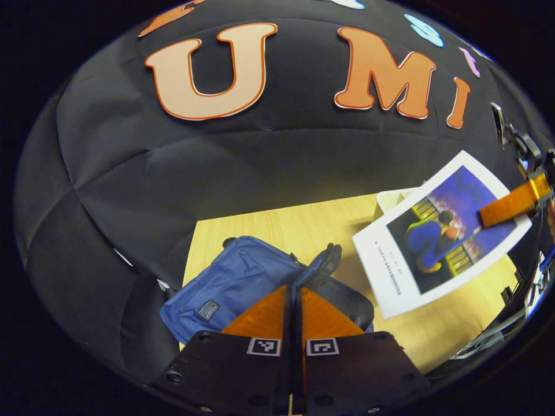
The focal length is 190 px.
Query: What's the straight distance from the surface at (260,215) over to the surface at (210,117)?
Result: about 41 cm
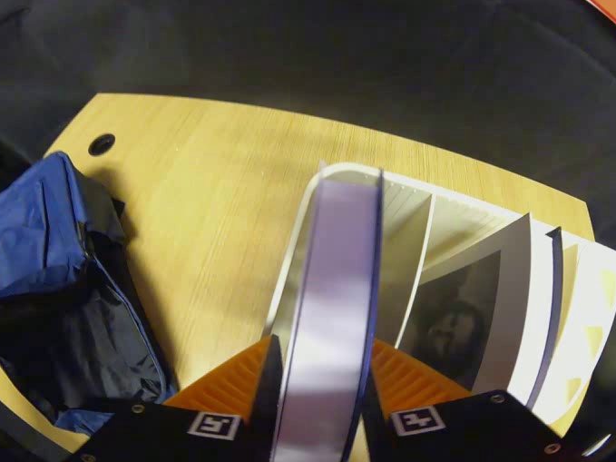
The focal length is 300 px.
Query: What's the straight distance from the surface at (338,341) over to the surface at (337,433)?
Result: about 5 cm
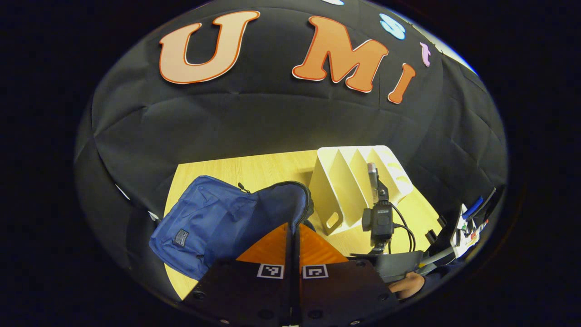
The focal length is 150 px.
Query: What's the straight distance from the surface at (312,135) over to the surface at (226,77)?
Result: about 45 cm
